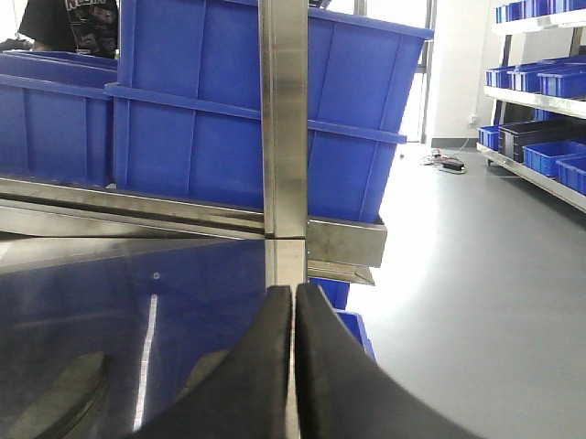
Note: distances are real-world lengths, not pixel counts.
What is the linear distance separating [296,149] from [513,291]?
211.9 cm

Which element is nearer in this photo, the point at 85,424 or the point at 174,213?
the point at 85,424

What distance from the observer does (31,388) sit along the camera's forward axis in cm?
36.4

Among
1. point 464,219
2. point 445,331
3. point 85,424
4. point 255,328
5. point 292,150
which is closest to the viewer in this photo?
point 255,328

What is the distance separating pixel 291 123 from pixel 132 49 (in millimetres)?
274

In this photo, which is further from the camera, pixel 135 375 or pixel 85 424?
pixel 135 375

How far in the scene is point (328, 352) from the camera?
0.084 m

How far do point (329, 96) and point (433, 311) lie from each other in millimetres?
1737

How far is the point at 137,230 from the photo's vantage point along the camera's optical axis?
67.7 centimetres

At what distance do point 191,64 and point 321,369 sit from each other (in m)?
0.670

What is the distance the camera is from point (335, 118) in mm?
708

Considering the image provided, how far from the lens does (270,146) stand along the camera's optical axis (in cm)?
62.6

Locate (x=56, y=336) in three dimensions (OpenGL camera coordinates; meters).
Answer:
(-0.222, -0.123, -0.429)

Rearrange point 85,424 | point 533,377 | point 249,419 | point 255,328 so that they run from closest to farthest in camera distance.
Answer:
point 249,419 < point 255,328 < point 85,424 < point 533,377

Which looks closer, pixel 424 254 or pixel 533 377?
pixel 533 377

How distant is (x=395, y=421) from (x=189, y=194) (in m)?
0.713

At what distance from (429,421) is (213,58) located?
68.0 cm

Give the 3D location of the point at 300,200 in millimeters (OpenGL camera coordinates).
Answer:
(12, 6, -648)

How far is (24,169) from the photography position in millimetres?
785

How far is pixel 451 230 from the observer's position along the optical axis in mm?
3083

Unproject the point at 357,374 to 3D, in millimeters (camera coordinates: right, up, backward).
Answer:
(11, -28, -75)

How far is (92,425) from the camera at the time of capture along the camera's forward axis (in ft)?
1.074

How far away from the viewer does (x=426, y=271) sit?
2.546 meters
